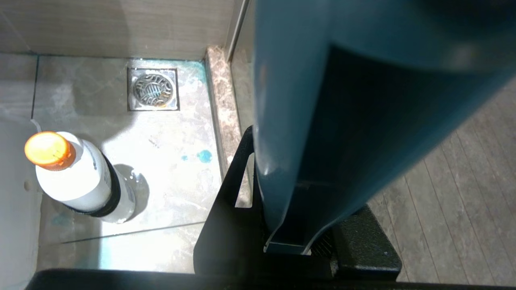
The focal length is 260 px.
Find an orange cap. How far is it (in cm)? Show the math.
Location: (49, 149)
Edges: (39, 166), (60, 135)
Size in pixels = √((60 - 39)² + (166 - 135)²) = 37 px
True size ≈ 3.0 cm
Depth = focal length · true size / size in pixels = 260 · 3.0 / 37 = 21.1 cm
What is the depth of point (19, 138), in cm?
40.3
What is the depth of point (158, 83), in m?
0.552
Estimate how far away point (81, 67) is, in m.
0.510
